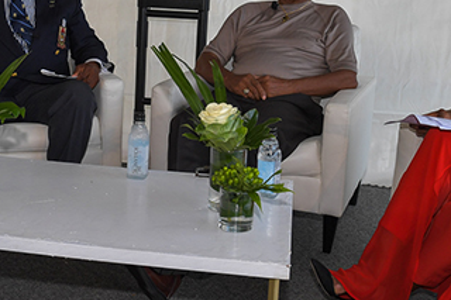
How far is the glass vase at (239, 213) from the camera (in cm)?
183.8
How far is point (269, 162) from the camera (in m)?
2.131
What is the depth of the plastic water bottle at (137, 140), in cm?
222.3
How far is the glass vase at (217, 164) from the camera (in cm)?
195.4
